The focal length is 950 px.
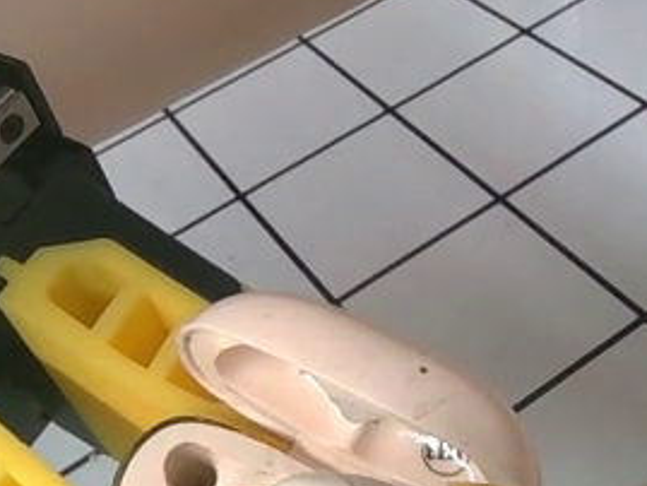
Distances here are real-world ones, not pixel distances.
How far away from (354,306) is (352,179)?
0.088m

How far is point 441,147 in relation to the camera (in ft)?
1.686

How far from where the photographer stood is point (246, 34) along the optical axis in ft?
2.234

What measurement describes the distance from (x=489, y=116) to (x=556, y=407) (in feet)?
0.621

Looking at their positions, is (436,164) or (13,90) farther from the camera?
(436,164)

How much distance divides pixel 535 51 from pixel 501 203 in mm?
124

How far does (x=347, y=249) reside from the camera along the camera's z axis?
47.7 centimetres

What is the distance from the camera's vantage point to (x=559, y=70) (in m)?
0.534

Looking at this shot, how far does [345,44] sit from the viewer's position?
60.0cm

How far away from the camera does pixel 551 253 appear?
1.465ft

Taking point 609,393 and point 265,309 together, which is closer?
point 265,309

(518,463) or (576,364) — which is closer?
(518,463)

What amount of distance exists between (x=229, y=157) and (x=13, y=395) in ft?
1.237

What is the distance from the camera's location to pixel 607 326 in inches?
16.24

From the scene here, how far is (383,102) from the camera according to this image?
0.552m

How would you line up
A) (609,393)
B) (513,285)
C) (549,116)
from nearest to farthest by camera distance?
(609,393) → (513,285) → (549,116)

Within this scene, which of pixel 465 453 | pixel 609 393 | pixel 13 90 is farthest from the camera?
pixel 609 393

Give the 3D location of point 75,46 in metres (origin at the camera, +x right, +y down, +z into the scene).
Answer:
(-0.163, -0.130, 0.622)

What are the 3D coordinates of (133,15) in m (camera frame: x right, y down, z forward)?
(-0.127, -0.152, 0.630)

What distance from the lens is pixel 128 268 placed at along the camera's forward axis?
6.07 inches

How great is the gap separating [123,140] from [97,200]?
432 mm

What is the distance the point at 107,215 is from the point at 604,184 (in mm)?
357

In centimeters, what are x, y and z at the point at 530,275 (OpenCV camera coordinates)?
(9.6, 1.5, 44.1)
